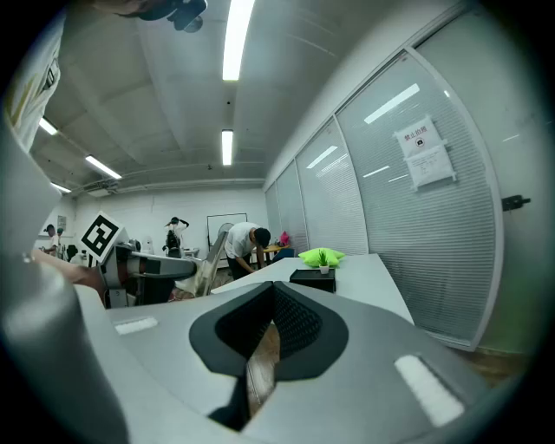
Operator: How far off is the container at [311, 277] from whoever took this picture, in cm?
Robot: 63.8cm
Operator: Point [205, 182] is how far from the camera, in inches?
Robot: 136.8in
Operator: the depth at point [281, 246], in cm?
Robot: 258.6cm
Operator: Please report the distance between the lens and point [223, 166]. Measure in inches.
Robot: 149.0in
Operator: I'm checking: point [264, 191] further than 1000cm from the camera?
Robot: No
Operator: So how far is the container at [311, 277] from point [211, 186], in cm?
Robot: 423.4cm
